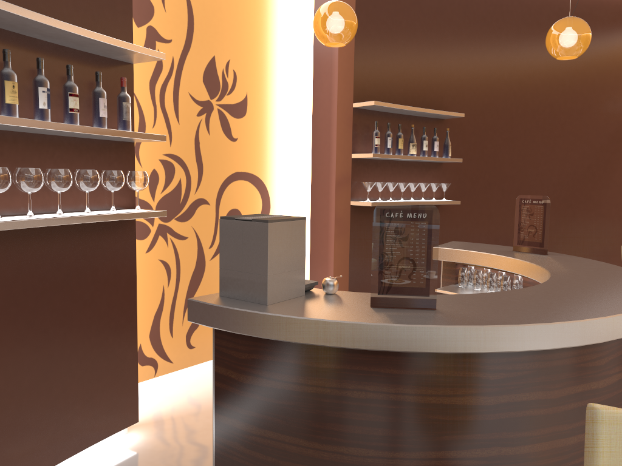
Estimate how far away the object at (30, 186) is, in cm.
241.8
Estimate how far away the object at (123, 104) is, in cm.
290.0
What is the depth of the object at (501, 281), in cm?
386.1
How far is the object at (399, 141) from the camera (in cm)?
503.3
